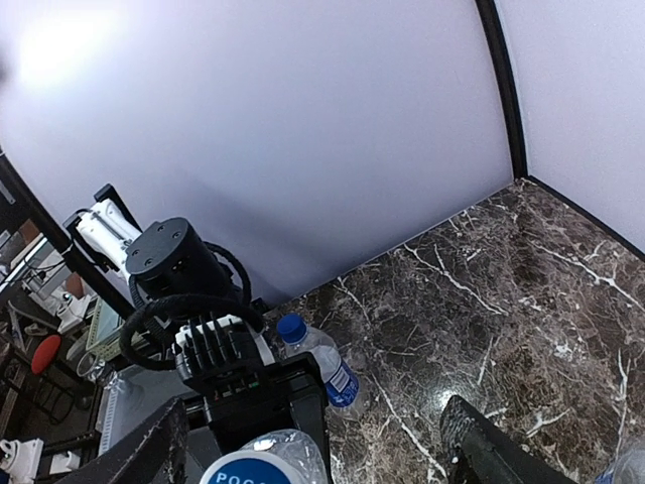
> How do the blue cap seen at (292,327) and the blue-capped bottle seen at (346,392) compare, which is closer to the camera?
blue cap
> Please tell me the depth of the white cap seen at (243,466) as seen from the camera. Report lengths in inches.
3.0
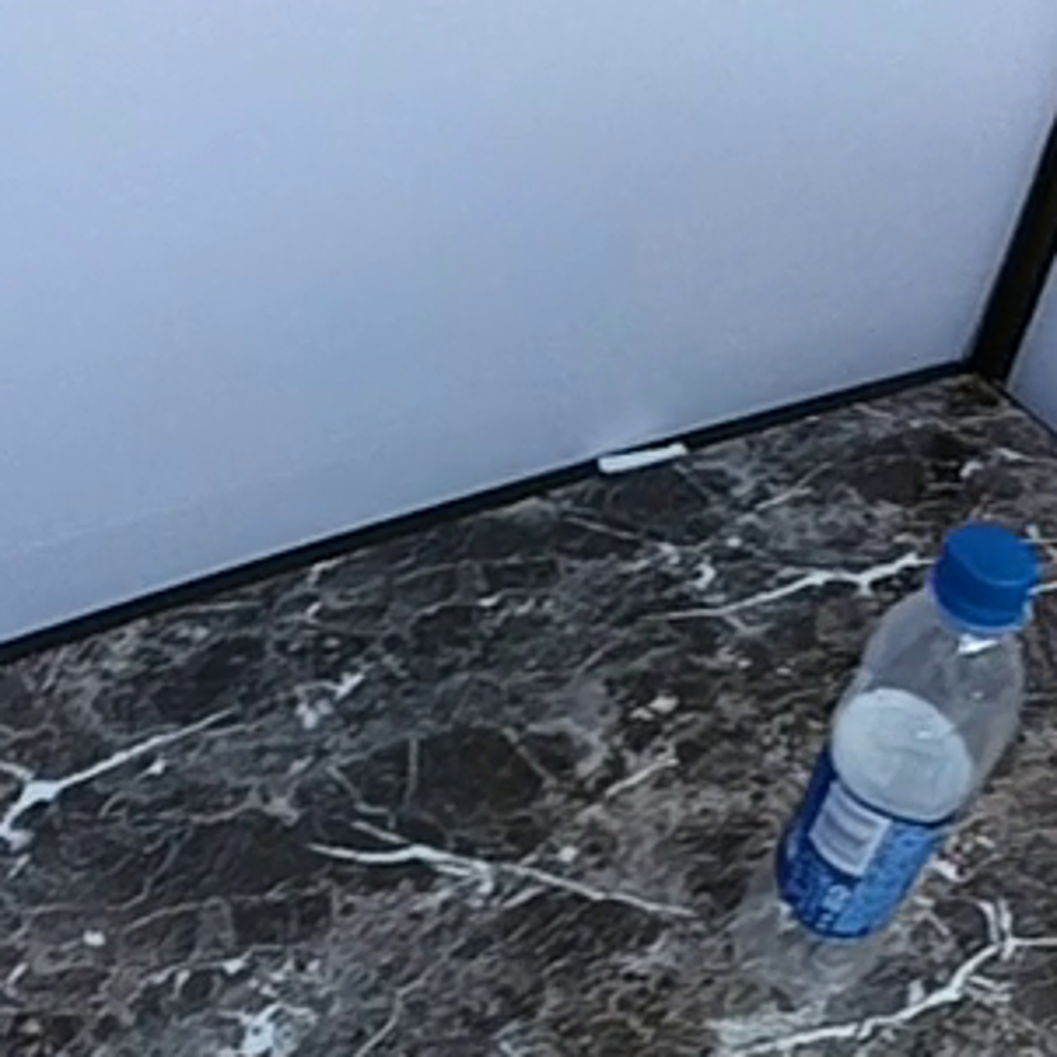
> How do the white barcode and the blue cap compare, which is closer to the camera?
blue cap
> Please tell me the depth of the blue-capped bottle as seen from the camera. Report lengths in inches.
14.4
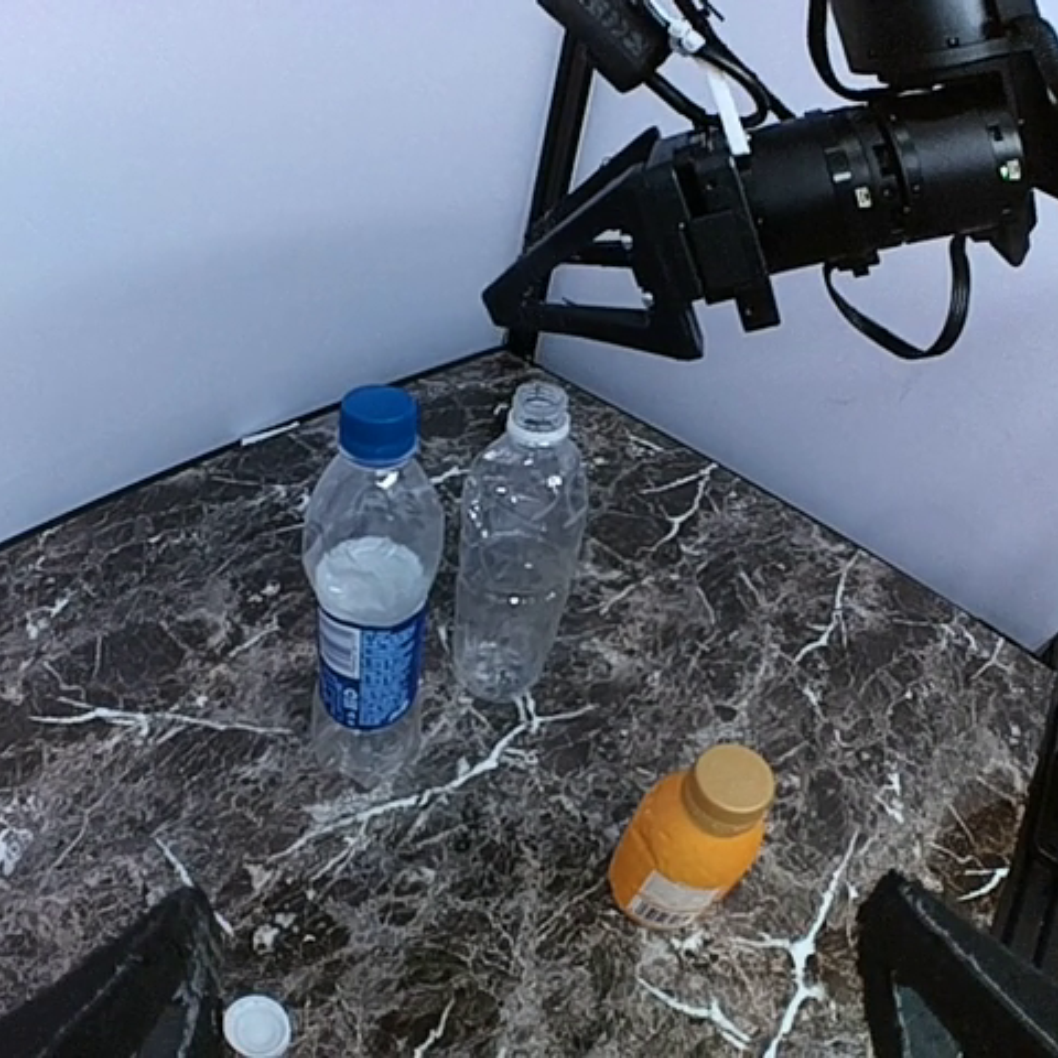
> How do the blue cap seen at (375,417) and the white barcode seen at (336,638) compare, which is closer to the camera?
blue cap
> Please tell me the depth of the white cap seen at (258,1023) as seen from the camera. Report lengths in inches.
11.2
